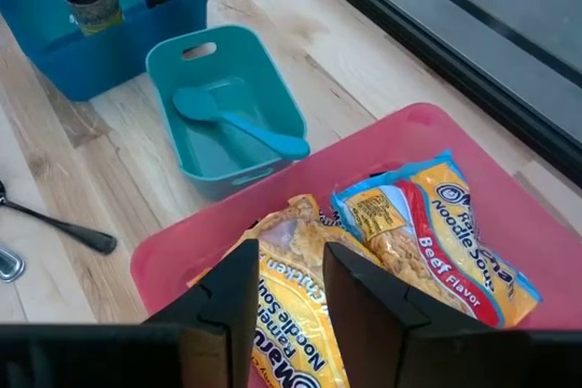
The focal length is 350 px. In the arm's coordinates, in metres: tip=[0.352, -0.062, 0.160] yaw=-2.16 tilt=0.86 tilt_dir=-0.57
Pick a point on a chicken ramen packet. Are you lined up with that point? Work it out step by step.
Chicken ramen packet: at (291, 268)
Spot straight below the gripper: (281, 321)
Offset right in the image ≈ 0.007 m
Offset up in the image ≈ 0.035 m
Image right, in the arm's axes = (cos(yaw), sin(yaw)) = (cos(-2.16), sin(-2.16)) = (-0.556, -0.831)
Image up, in the arm's axes = (-sin(yaw), cos(yaw)) = (0.831, -0.556)
Move = offset right × image right + offset up × image up = 0.007 × (-0.556, -0.831) + 0.035 × (0.831, -0.556) = (0.025, -0.025) m
New position = tip + move = (0.352, -0.062) + (0.025, -0.025) = (0.377, -0.087) m
Distance to move = √(0.025² + (-0.025)²) = 0.035 m
Lined up (within 0.02 m)? 0.035 ≥ 0.02, so no
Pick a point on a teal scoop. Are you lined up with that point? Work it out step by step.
Teal scoop: at (237, 123)
Spot straight below the gripper: (281, 321)
Offset right in the image ≈ -0.033 m
Offset up in the image ≈ 0.159 m
Image right, in the arm's axes = (cos(yaw), sin(yaw)) = (cos(-2.16), sin(-2.16)) = (-0.556, -0.831)
Image up, in the arm's axes = (-sin(yaw), cos(yaw)) = (0.831, -0.556)
Move = offset right × image right + offset up × image up = -0.033 × (-0.556, -0.831) + 0.159 × (0.831, -0.556) = (0.150, -0.061) m
New position = tip + move = (0.352, -0.062) + (0.150, -0.061) = (0.502, -0.123) m
Distance to move = √(0.150² + (-0.061)²) = 0.162 m
Lined up (within 0.02 m)? 0.162 ≥ 0.02, so no
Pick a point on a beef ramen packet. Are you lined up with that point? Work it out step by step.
Beef ramen packet: at (432, 233)
Spot straight below the gripper: (281, 321)
Offset right in the image ≈ 0.105 m
Offset up in the image ≈ 0.056 m
Image right, in the arm's axes = (cos(yaw), sin(yaw)) = (cos(-2.16), sin(-2.16)) = (-0.556, -0.831)
Image up, in the arm's axes = (-sin(yaw), cos(yaw)) = (0.831, -0.556)
Move = offset right × image right + offset up × image up = 0.105 × (-0.556, -0.831) + 0.056 × (0.831, -0.556) = (-0.012, -0.118) m
New position = tip + move = (0.352, -0.062) + (-0.012, -0.118) = (0.340, -0.180) m
Distance to move = √((-0.012)² + (-0.118)²) = 0.119 m
Lined up (within 0.02 m)? 0.119 ≥ 0.02, so no
